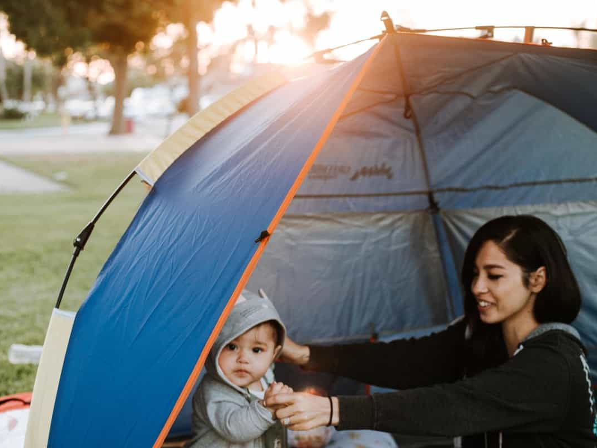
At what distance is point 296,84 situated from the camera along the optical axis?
98.8 inches

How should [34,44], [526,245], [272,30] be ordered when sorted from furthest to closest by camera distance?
1. [272,30]
2. [34,44]
3. [526,245]

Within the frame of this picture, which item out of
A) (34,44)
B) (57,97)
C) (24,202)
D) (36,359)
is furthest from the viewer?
(57,97)

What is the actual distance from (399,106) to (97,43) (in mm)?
11991

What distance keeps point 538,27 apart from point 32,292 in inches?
183

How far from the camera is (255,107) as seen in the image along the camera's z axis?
2533mm

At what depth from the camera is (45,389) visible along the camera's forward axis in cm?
218

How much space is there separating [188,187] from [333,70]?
66 centimetres

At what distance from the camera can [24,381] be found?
3.75 m

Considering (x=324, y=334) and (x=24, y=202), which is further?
(x=24, y=202)

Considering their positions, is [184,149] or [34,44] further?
[34,44]

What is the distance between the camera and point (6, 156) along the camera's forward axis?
1461 centimetres

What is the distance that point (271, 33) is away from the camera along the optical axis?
1920 cm

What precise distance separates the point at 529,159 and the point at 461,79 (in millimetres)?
723

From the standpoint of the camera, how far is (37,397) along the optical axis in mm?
2197

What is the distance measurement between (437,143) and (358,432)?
5.12 feet

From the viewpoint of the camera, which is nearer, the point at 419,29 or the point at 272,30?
the point at 419,29

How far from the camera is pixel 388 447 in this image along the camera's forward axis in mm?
2961

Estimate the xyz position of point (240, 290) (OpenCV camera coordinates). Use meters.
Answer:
(-0.16, 0.18, 1.75)

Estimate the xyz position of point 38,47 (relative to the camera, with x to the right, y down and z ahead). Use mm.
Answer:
(-4790, -3251, 11842)

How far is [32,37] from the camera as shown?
11.4 m

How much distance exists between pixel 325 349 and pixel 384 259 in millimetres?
1208

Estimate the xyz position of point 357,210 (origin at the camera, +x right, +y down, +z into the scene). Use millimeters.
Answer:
(325, -75, 3524)
